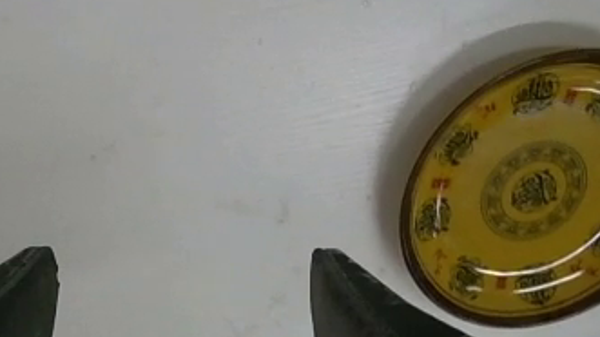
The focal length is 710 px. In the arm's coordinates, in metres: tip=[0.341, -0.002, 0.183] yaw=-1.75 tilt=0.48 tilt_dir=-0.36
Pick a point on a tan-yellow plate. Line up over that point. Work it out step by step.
Tan-yellow plate: at (553, 185)
Spot straight below the gripper: (155, 60)
Offset right in the image ≈ 0.195 m
Offset up in the image ≈ -0.069 m
Image right, in the arm's axes = (cos(yaw), sin(yaw)) = (cos(-1.75), sin(-1.75)) = (-0.178, -0.984)
Image up, in the arm's axes = (-sin(yaw), cos(yaw)) = (0.984, -0.178)
Move = offset right * image right + offset up * image up = 0.195 * (-0.178, -0.984) + (-0.069) * (0.984, -0.178) = (-0.103, -0.180) m
Target = tip + move = (0.341, -0.002) + (-0.103, -0.180) = (0.238, -0.182) m
Length of the move = sqrt((-0.103)^2 + (-0.180)^2) = 0.207 m
Lined up before moving (within 0.02 m)? 0.207 >= 0.02, so no
